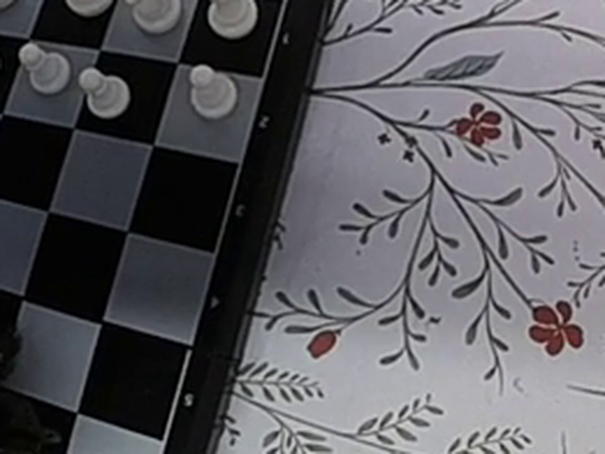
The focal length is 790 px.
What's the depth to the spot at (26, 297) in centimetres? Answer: 26.6 cm.
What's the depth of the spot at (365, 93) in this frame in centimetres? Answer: 28.3 cm.
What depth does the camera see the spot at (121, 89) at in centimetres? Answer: 27.0 cm.
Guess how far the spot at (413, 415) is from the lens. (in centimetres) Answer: 25.9 cm.
